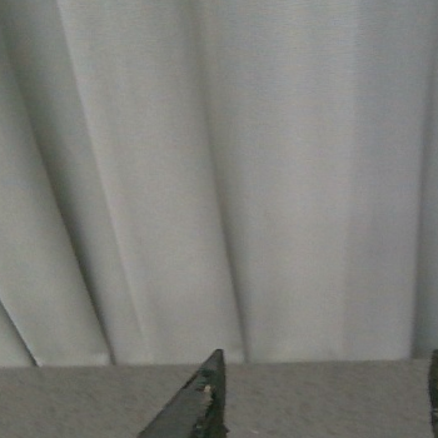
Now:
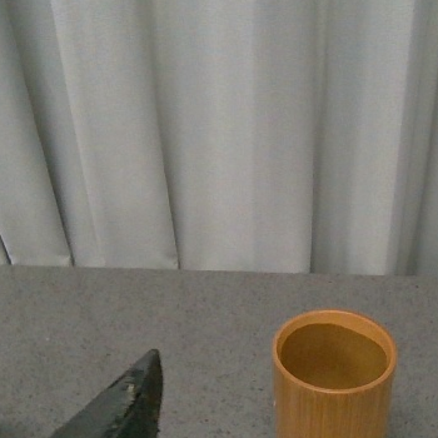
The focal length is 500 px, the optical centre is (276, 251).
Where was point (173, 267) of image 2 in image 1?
[238, 360]
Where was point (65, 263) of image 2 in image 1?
[104, 362]
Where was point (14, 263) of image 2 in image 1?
[40, 365]
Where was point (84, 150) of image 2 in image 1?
[122, 235]
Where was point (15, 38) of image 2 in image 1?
[22, 94]
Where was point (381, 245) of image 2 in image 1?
out of view
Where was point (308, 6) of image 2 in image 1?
[425, 27]
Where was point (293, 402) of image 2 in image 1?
out of view
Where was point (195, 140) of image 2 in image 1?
[264, 207]
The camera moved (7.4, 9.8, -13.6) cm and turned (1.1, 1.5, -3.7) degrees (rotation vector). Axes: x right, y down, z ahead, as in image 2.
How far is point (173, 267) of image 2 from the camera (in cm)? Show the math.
Match in image 1: (238, 360)
Lens distortion: small
With the camera's turn undone = (238, 360) rotated by (-1.1, -1.5, 3.7) degrees = (217, 367)
Parallax in y = 367 - 267 = 100 px
Pixels from centre = 367 - 251 = 116 px
Depth = (focal length * move down - pixels from centre * move ahead) / parallax = (500 * 9.8 - 116 * (-13.6)) / 100 = (4900 - (-1577.6)) / 100 = 6477.6 / 100 = 64.8 cm
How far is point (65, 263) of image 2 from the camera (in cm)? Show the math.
Match in image 1: (104, 362)
Lens distortion: small
With the camera's turn undone = (104, 362) rotated by (-1.1, -1.5, 3.7) degrees = (81, 361)
Parallax in y = 361 - 263 = 98 px
Pixels from centre = 361 - 251 = 110 px
Depth = (focal length * move down - pixels from centre * move ahead) / parallax = (500 * 9.8 - 110 * (-13.6)) / 98 = (4900 - (-1496)) / 98 = 6396 / 98 = 65.3 cm
